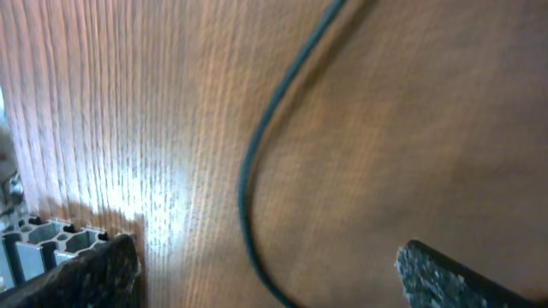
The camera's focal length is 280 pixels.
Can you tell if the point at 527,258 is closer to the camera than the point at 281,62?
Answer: no
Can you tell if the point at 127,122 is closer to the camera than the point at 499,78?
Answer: no
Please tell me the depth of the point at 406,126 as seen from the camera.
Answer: approx. 0.114m
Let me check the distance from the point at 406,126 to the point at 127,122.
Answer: approx. 0.124m
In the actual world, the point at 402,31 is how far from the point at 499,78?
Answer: approx. 0.041m
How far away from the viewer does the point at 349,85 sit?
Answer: approx. 0.111m
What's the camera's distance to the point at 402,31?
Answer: approx. 0.101m
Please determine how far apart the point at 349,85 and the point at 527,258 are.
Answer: approx. 0.121m
